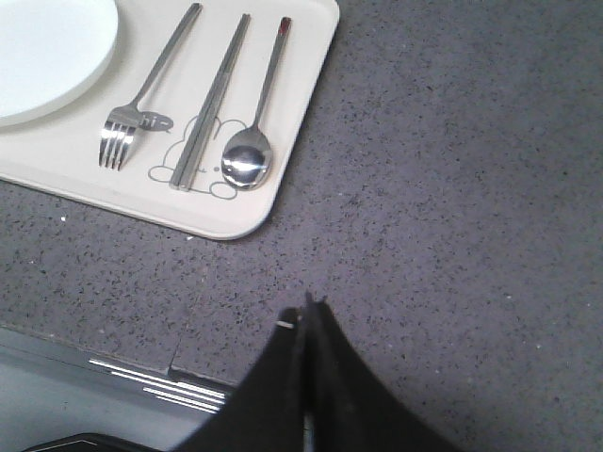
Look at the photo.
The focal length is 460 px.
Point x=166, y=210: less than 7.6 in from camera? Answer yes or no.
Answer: No.
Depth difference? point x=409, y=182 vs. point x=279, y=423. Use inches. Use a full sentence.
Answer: Compared with point x=279, y=423, point x=409, y=182 is farther from the lens by 11.2 in.
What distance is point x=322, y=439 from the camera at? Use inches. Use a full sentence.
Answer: Point x=322, y=439 lies at roughly 2.5 in from the camera.
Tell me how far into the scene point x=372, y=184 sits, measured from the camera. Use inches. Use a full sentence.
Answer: Seen from the camera, point x=372, y=184 lies at a depth of 13.8 in.
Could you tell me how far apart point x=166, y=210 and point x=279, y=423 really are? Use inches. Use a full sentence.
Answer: The Euclidean distance from point x=166, y=210 to point x=279, y=423 measures 11.1 in.
